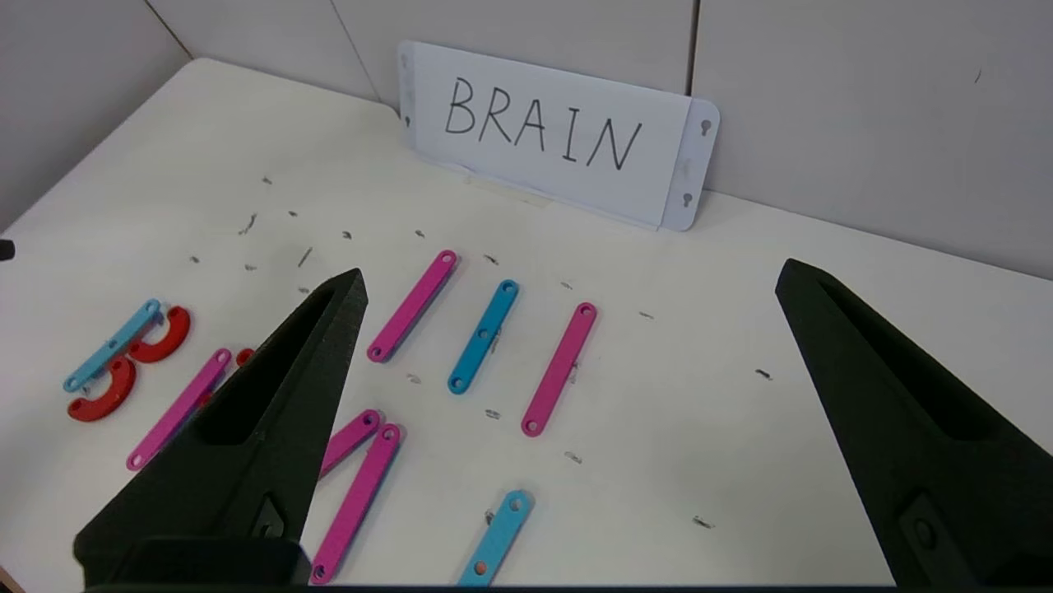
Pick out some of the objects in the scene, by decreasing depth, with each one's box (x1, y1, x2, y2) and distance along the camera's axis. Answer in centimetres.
- blue plastic strip: [63, 299, 162, 393], 55.9 cm
- red curved plastic piece: [128, 306, 191, 363], 55.6 cm
- red curved plastic piece: [67, 356, 137, 423], 53.3 cm
- pink plastic strip: [367, 250, 457, 362], 51.8 cm
- pink plastic strip: [126, 348, 231, 471], 49.9 cm
- white sign board: [398, 42, 719, 230], 49.3 cm
- blue plastic strip: [448, 279, 519, 395], 49.0 cm
- pink plastic strip: [319, 409, 381, 479], 45.4 cm
- pink plastic strip: [521, 302, 597, 437], 43.9 cm
- pink plastic strip: [311, 423, 401, 584], 43.3 cm
- blue plastic strip: [457, 490, 534, 586], 39.2 cm

